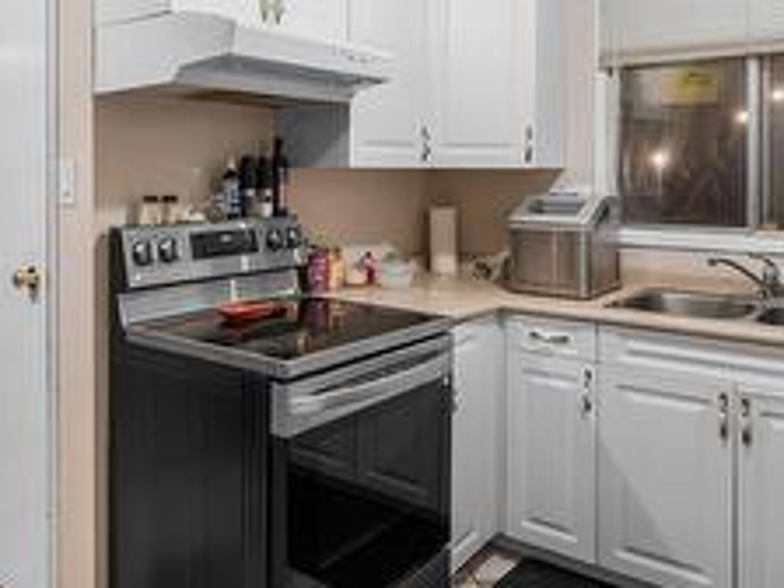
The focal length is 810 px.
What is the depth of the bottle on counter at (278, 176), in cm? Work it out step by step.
Opposite edges: (279, 136), (279, 216)
True size ≈ 27.3 cm
Apparent size = 216 − 136 = 80 px
Distance from the camera = focal length × true size / apparent size = 810 × 27.3 / 80 = 276.4 cm
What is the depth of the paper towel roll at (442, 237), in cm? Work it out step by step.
Opposite edges: (443, 206), (444, 277)
True size ≈ 30.5 cm
Apparent size = √((444 − 443)² + (277 − 206)²) = 71 px
Distance from the camera = focal length × true size / apparent size = 810 × 30.5 / 71 = 348.0 cm
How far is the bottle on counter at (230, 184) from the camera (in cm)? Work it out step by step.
Opposite edges: (233, 158), (231, 220)
True size ≈ 20.0 cm
Apparent size = √((233 − 231)² + (220 − 158)²) = 62 px
Distance from the camera = focal length × true size / apparent size = 810 × 20.0 / 62 = 261.3 cm
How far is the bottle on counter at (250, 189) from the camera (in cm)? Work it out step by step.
Opposite edges: (249, 154), (249, 216)
True size ≈ 20.6 cm
Apparent size = 216 − 154 = 62 px
Distance from the camera = focal length × true size / apparent size = 810 × 20.6 / 62 = 269.1 cm
